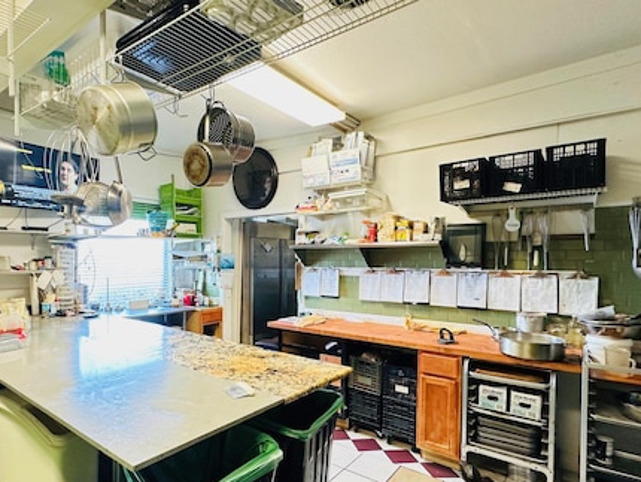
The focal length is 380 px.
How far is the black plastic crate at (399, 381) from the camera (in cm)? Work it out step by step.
Edge pixels: (401, 365), (401, 400)
True size ≈ 26.7 cm
Size in the image = 400 - 365 = 35 px
Distance = focal length * true size / size in the image = 380 * 26.7 / 35 = 289.9 cm
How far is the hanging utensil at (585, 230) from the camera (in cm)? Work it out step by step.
Edge pixels: (584, 209), (586, 251)
True size ≈ 28.3 cm
Size in the image = sqrt((586 - 584)^2 + (251 - 209)^2) = 42 px
Distance = focal length * true size / size in the image = 380 * 28.3 / 42 = 256.0 cm
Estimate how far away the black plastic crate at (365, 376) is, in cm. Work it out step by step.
Edge pixels: (367, 352), (367, 393)
True size ≈ 33.7 cm
Size in the image = 393 - 352 = 41 px
Distance = focal length * true size / size in the image = 380 * 33.7 / 41 = 312.3 cm
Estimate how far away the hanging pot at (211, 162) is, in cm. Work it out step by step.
Edge pixels: (182, 164), (234, 164)
True size ≈ 29.5 cm
Size in the image = 234 - 182 = 52 px
Distance = focal length * true size / size in the image = 380 * 29.5 / 52 = 215.6 cm
